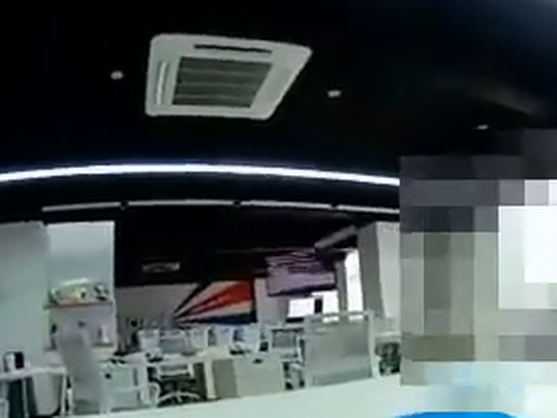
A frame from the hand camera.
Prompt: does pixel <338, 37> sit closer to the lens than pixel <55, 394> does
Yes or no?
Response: Yes

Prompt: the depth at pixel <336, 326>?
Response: Approximately 2.57 meters

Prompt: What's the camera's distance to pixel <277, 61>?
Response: Approximately 2.53 meters

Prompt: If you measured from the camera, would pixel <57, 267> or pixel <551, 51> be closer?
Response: Pixel <551, 51>

